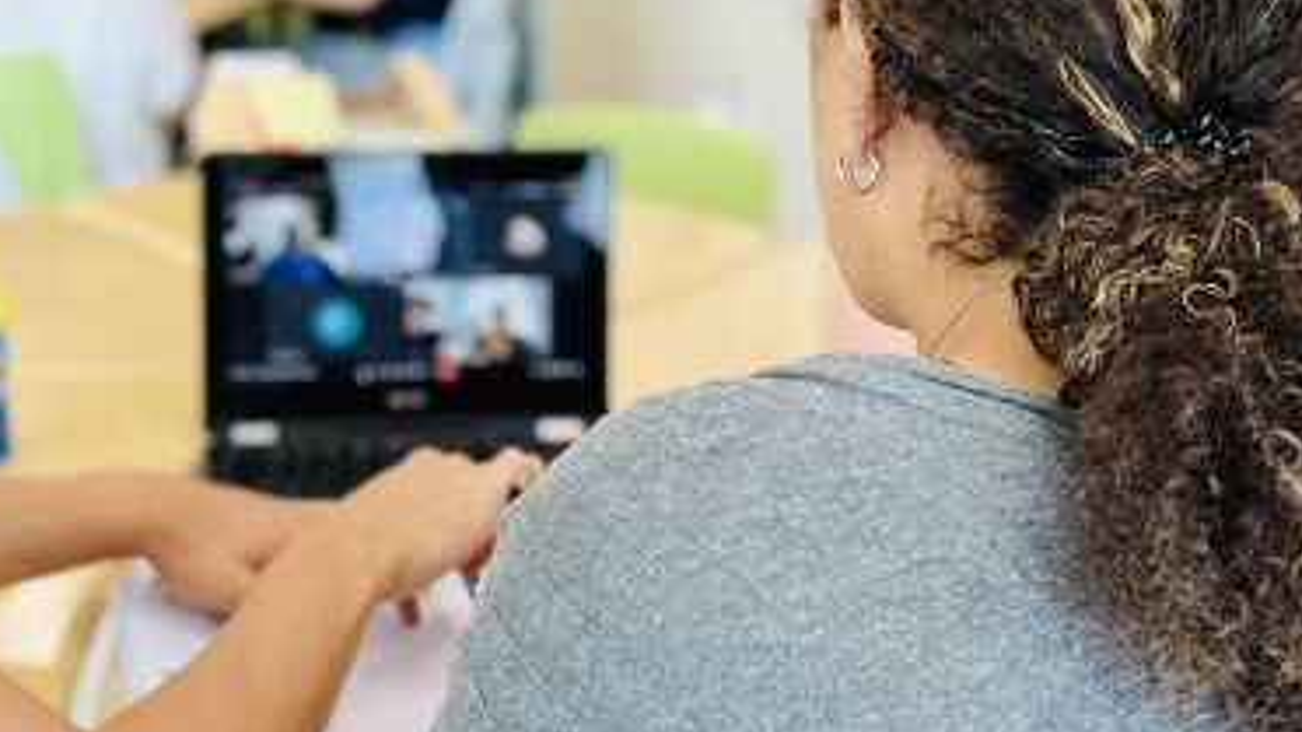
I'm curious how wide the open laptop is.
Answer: 0.29 m.
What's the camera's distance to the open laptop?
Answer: 1.92 m.
